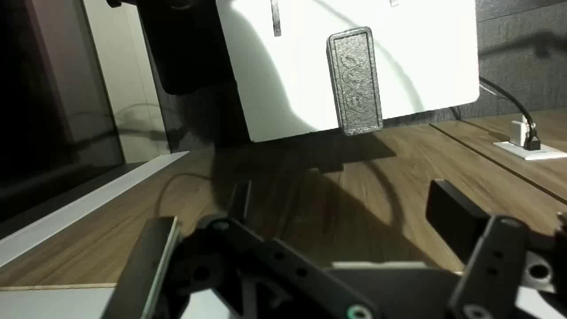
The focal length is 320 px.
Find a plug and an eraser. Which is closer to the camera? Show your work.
Plug: at (533, 143), depth ~ 69.8 cm
Eraser: at (355, 82), depth ~ 41.8 cm
Comparison: 41.8 < 69.8
Closer: eraser
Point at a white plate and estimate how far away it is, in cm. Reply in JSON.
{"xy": [284, 83], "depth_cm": 43.5}
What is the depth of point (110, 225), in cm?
70.1
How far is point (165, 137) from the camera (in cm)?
135.1
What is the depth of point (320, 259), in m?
0.447
